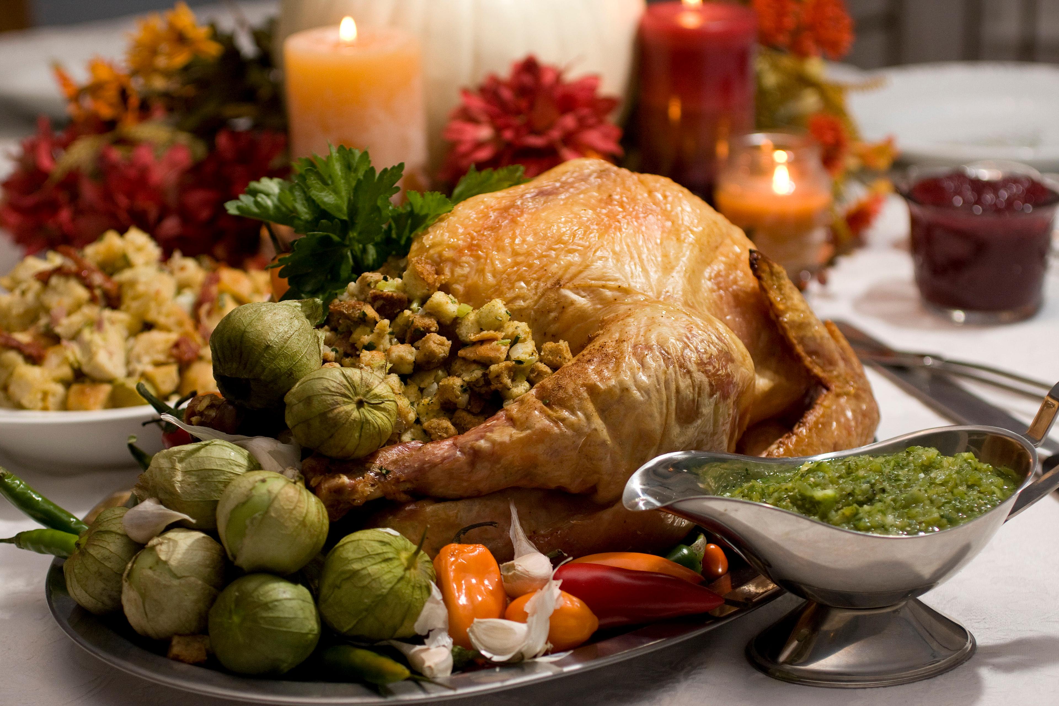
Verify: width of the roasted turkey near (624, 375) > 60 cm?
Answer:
no
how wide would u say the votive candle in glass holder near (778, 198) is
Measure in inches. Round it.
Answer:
3 in
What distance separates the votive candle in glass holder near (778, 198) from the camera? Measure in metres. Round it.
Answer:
1.03 m
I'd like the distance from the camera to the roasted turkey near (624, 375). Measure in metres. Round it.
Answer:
0.66 m
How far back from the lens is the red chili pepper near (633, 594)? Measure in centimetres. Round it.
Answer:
64 cm
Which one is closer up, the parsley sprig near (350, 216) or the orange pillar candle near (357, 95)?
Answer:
the parsley sprig
